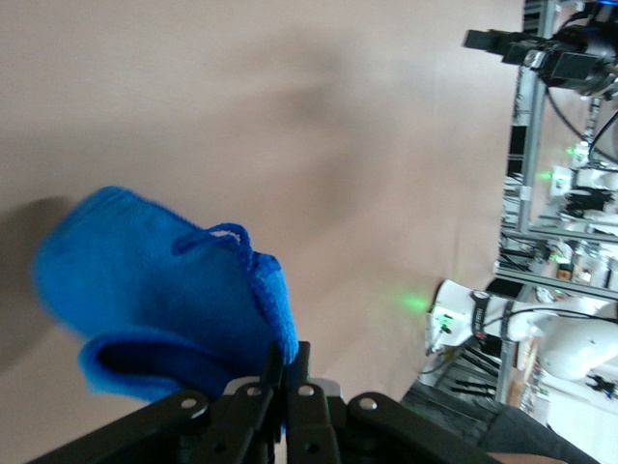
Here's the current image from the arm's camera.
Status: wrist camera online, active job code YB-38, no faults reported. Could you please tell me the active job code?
The active job code is YB-38.
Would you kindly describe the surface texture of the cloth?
Soft and fuzzy
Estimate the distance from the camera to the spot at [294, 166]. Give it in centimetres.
56.0 cm
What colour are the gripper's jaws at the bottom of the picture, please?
The gripper's jaws are black.
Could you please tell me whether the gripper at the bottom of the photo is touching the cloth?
Yes, the gripper is touching the cloth.
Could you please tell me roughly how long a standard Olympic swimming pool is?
50 metres
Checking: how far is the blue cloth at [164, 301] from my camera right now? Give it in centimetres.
21.4 cm
